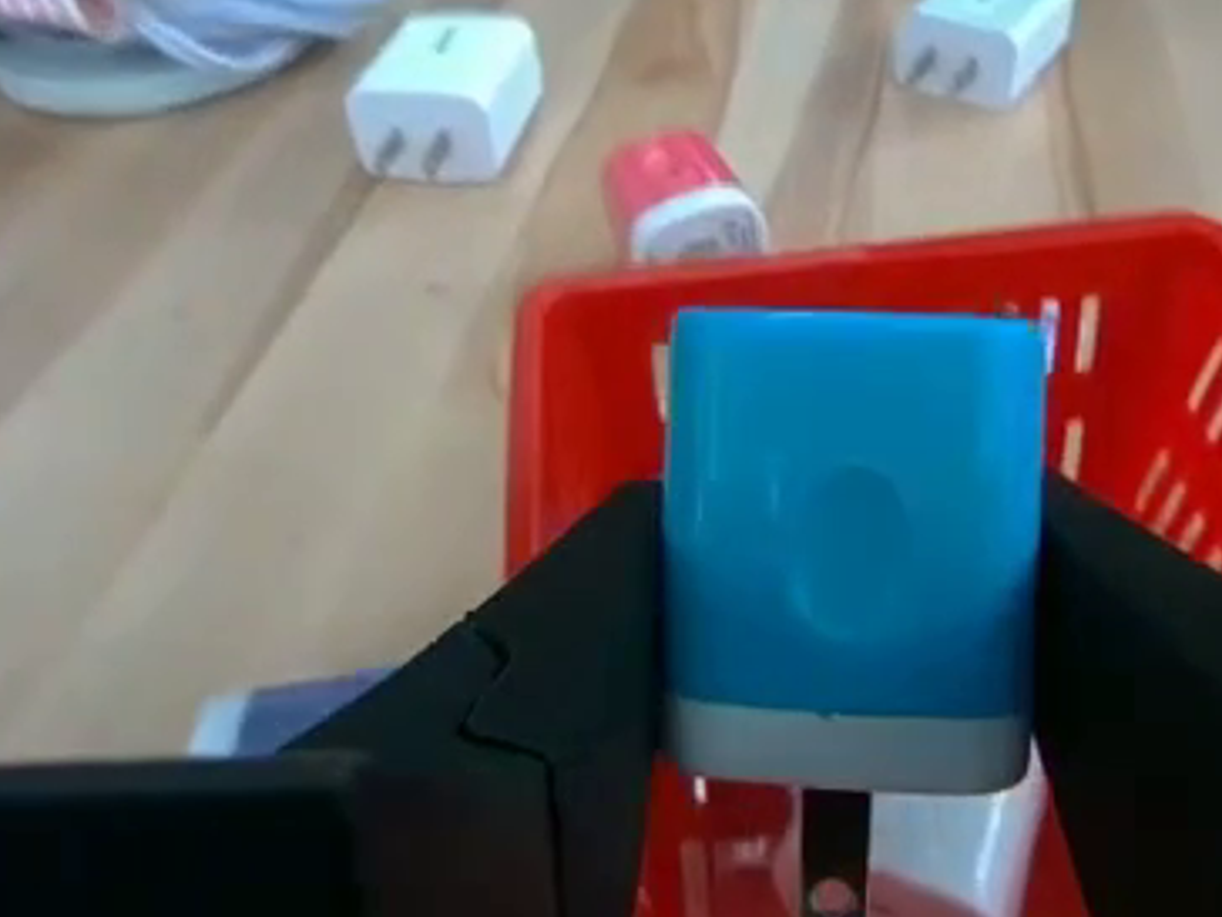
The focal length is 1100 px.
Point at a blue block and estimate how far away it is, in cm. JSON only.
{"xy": [854, 545], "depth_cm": 8.8}
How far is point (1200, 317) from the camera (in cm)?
17.2
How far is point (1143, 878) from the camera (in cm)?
7.4
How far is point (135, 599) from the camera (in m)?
0.196
